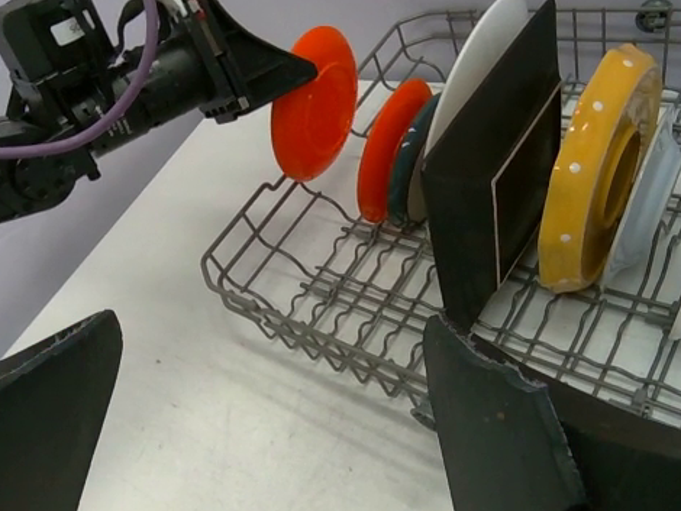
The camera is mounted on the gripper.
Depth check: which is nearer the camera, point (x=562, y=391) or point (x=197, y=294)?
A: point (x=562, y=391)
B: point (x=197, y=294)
A: point (x=562, y=391)
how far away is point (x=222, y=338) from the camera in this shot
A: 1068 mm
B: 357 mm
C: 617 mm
C: 617 mm
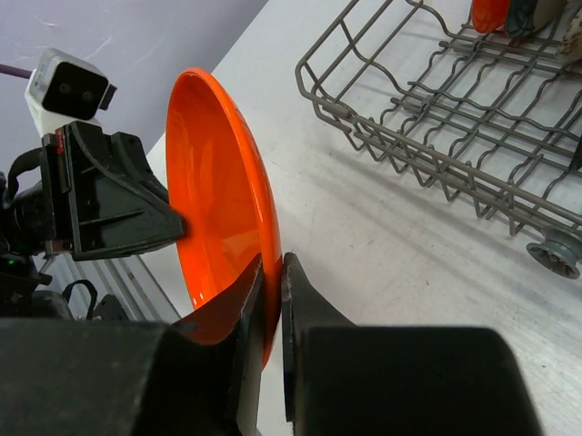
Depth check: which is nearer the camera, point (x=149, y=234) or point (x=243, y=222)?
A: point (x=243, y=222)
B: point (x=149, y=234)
A: point (x=243, y=222)
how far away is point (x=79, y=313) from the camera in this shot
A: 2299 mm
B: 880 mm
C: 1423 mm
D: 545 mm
D: 545 mm
